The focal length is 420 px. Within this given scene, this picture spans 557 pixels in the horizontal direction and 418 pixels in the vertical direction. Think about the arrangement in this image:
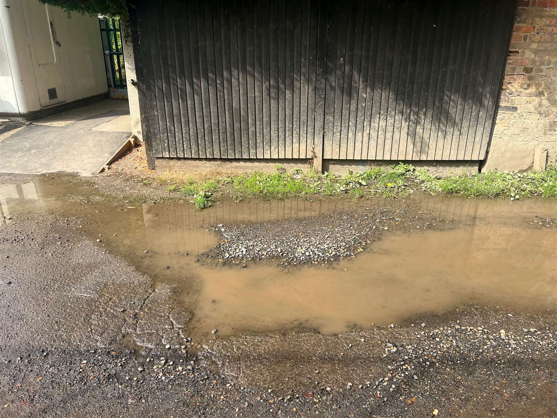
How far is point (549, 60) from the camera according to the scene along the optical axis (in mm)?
6109

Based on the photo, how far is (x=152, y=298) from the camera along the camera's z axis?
3.92 metres

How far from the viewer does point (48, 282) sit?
4168mm

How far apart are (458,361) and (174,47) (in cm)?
560

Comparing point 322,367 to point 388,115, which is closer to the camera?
point 322,367

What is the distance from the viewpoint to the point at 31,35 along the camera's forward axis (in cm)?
936

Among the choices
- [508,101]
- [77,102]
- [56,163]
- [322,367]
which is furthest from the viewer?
[77,102]

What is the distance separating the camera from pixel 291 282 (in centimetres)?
415

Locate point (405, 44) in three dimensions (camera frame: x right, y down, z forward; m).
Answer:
(1.87, -2.41, 6.18)

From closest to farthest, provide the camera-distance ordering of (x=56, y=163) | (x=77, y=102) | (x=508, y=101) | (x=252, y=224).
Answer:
(x=252, y=224), (x=508, y=101), (x=56, y=163), (x=77, y=102)

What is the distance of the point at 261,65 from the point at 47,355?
4823 mm

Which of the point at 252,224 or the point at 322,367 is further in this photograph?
the point at 252,224

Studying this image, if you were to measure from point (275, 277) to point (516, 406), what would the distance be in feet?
7.38

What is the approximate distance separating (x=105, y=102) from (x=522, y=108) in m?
10.3

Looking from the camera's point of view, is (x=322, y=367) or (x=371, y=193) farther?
(x=371, y=193)

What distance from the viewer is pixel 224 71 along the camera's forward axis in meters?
6.45

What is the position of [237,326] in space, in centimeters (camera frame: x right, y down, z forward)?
(-35, 100, 356)

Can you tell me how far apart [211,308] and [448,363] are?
1994 mm

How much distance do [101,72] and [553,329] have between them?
40.7 ft

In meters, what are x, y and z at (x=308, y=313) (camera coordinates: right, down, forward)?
(0.26, 0.93, 3.74)

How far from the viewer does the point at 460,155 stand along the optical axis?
22.2 feet

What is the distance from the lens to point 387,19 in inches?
238

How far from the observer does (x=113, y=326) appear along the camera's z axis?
11.6 ft
